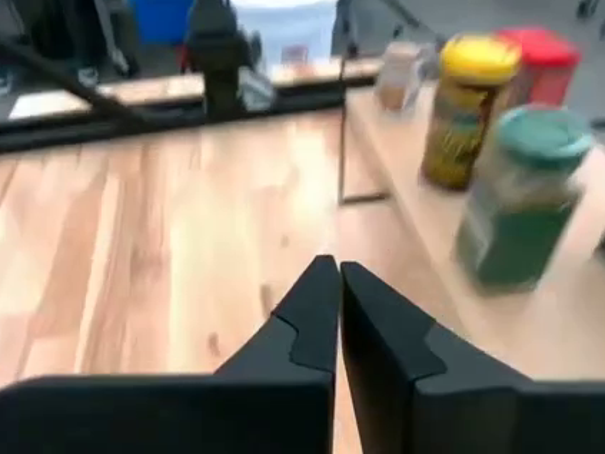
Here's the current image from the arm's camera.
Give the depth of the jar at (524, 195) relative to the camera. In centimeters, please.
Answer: 23.3
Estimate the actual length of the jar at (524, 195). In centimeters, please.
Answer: 10.5
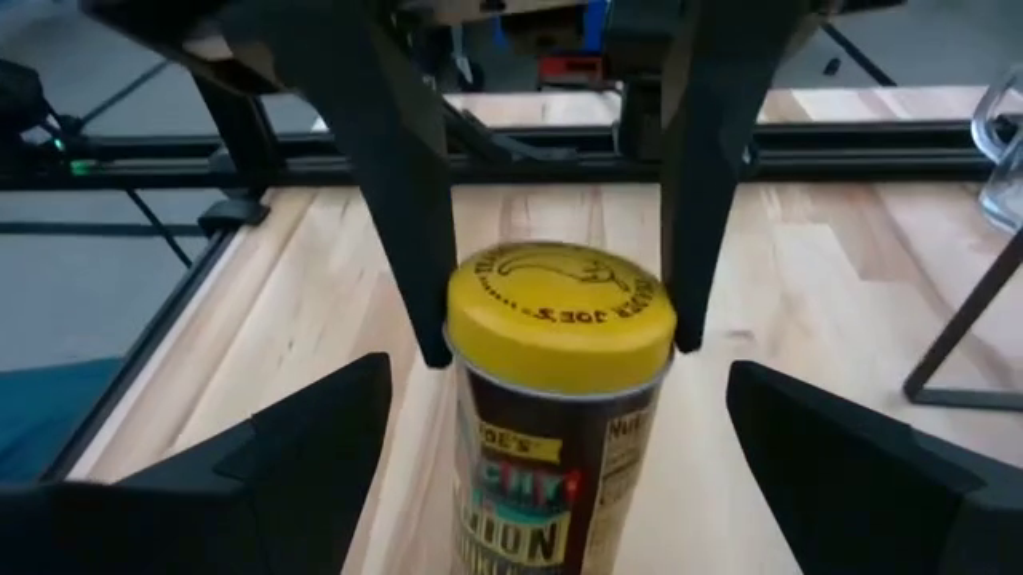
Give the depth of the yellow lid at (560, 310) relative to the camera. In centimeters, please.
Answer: 9.7
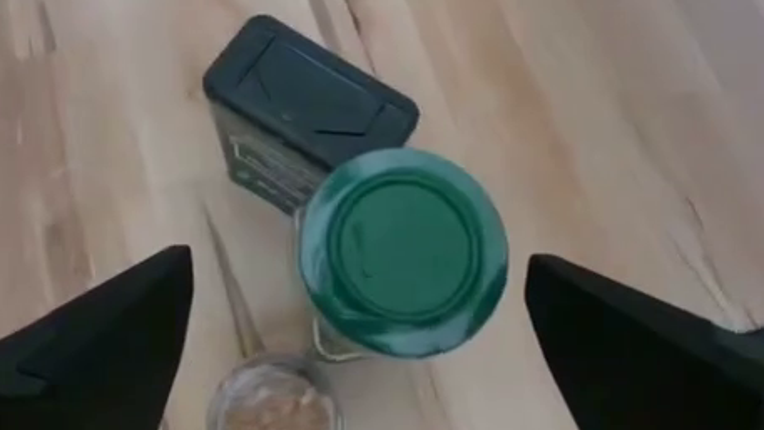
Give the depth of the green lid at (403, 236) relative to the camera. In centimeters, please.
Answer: 11.4
